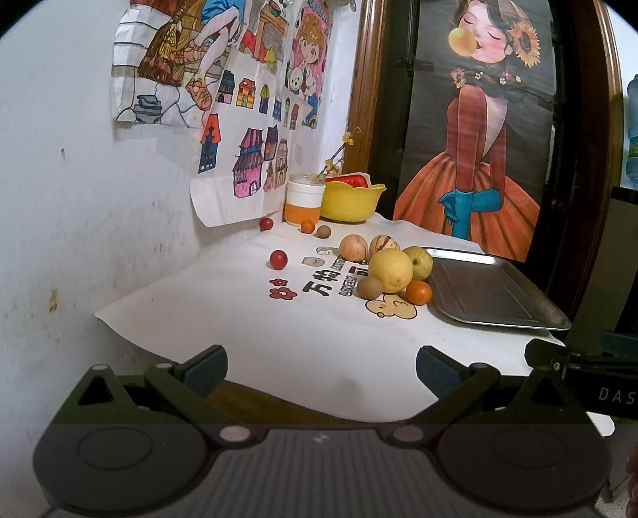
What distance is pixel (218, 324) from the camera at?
approx. 25.3 centimeters

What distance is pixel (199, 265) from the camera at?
approx. 36.0 centimeters

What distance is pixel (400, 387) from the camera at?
approx. 20.9 centimeters

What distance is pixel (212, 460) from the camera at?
approx. 4.8 centimeters

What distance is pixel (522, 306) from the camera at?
approx. 36.7 centimeters

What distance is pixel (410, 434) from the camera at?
approx. 5.6 centimeters

